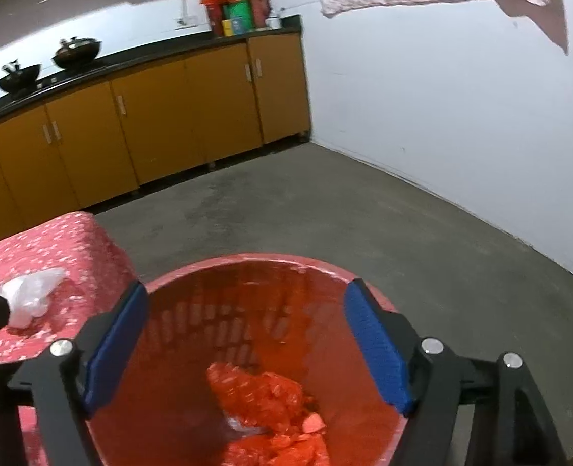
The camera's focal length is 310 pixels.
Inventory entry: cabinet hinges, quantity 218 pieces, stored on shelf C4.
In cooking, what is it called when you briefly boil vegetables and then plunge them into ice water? Blanching
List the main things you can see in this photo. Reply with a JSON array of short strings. ["round red container", "crumpled red-orange items", "pink patterned cloth", "crumpled whitish plastic", "brown cabinets", "dark countertop", "dark pans or bowls", "colourful containers", "grey floor", "white wall", "black and blue gripper fingers"]
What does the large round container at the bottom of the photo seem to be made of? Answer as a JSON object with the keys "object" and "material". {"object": "large round container", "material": "plastic"}
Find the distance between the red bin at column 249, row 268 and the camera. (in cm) About 32.3 centimeters.
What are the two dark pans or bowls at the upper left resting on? The dark countertop
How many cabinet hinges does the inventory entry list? The entry lists 218 cabinet hinges.
